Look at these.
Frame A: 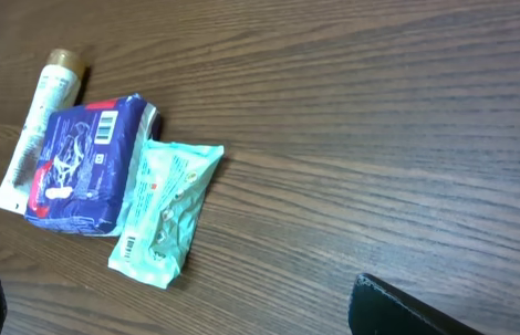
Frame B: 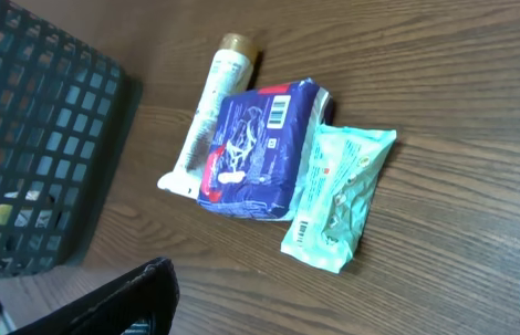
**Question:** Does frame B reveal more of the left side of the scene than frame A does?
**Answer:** Yes

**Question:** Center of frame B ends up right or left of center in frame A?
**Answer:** Left

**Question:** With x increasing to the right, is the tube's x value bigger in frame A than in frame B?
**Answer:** No

